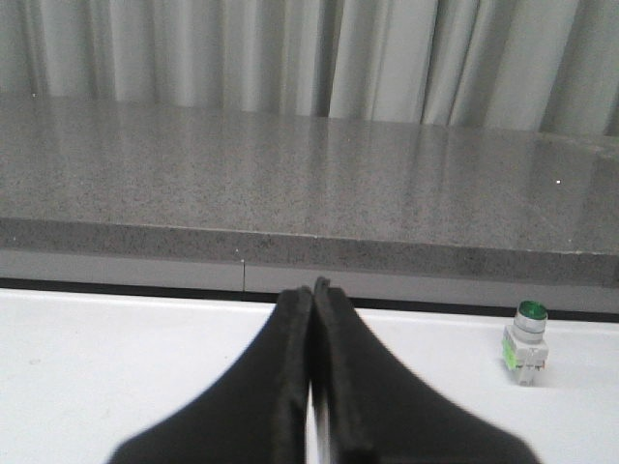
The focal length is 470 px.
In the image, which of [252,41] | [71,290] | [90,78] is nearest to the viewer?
[71,290]

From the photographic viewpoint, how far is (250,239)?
53.0 cm

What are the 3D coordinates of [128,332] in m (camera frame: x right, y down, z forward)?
(-0.193, 0.129, 0.505)

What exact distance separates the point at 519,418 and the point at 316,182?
1.273 ft

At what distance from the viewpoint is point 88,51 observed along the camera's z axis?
1112mm

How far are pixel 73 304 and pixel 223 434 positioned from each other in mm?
553

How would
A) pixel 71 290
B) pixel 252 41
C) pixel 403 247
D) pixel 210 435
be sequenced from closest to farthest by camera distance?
pixel 210 435
pixel 403 247
pixel 71 290
pixel 252 41

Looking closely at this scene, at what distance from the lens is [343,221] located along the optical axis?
568 mm

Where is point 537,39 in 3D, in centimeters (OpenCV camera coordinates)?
(51.2, -38.7, 108.0)

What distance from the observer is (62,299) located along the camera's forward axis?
55.0 centimetres

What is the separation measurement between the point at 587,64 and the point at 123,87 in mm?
1086

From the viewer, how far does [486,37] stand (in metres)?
1.046

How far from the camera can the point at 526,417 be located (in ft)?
1.427

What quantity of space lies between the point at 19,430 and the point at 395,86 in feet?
3.069

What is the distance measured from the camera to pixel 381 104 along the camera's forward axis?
110.3cm

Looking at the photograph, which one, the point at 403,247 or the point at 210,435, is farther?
the point at 403,247

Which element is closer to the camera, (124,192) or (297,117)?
(124,192)

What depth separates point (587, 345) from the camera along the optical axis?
21.04 inches

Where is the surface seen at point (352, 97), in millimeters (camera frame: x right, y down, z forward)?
(98, -265, 1108)

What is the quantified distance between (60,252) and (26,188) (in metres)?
0.115

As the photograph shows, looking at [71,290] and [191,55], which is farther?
[191,55]

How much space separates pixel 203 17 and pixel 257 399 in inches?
43.23

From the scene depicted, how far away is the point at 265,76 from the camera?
1.093 m
